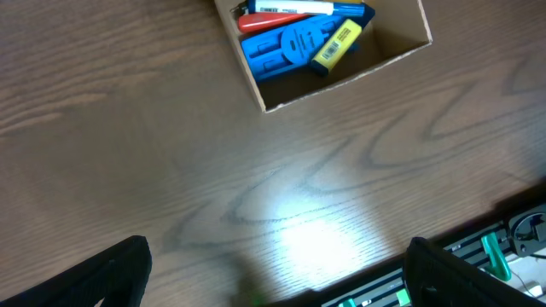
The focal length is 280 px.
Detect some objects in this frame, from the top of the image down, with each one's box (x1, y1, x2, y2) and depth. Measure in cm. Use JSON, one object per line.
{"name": "cardboard box", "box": [215, 0, 433, 113], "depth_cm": 32.4}
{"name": "blue plastic case", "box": [241, 15, 346, 82], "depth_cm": 33.9}
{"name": "yellow glue stick", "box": [311, 19, 362, 76], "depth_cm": 33.4}

